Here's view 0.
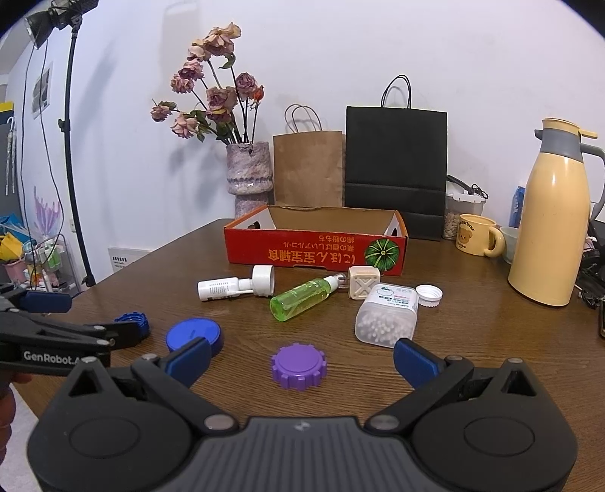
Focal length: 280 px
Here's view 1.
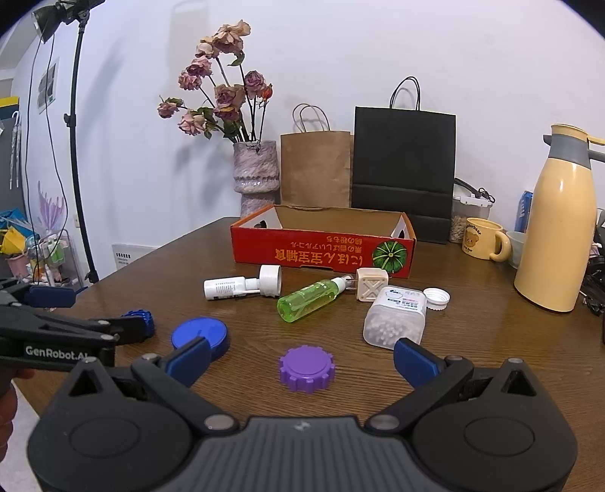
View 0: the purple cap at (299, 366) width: 5 cm
